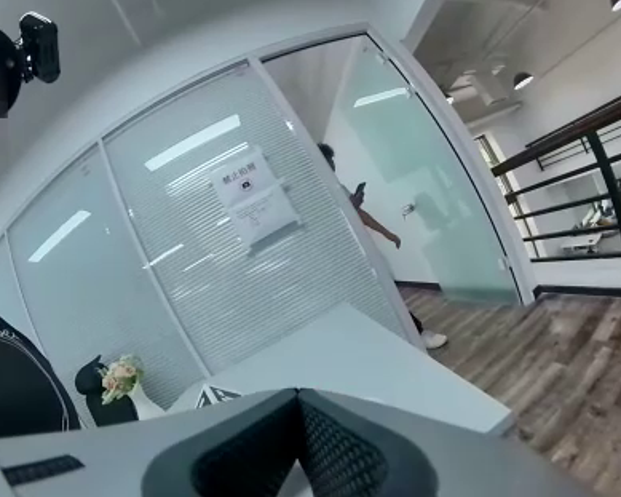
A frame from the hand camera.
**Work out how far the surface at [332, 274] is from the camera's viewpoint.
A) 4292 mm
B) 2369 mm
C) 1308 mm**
C

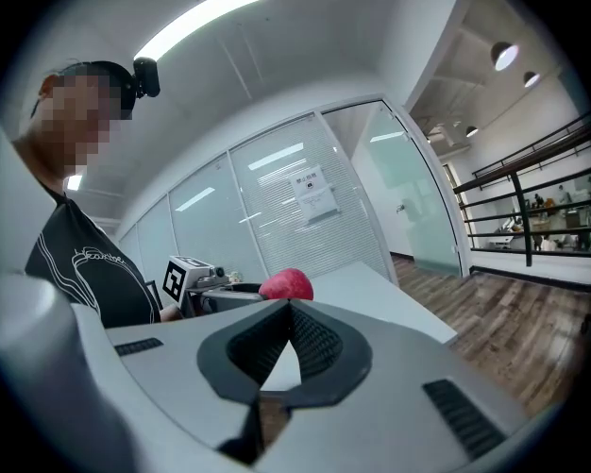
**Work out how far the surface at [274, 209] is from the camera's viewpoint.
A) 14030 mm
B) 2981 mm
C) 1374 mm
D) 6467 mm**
C

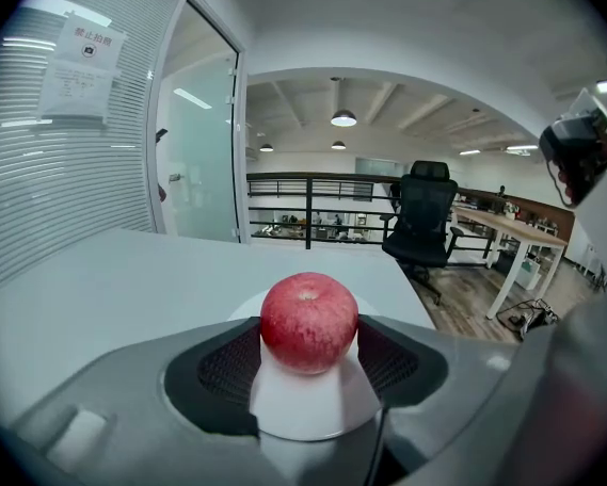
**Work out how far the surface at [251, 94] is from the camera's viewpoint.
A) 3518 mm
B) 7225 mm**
A

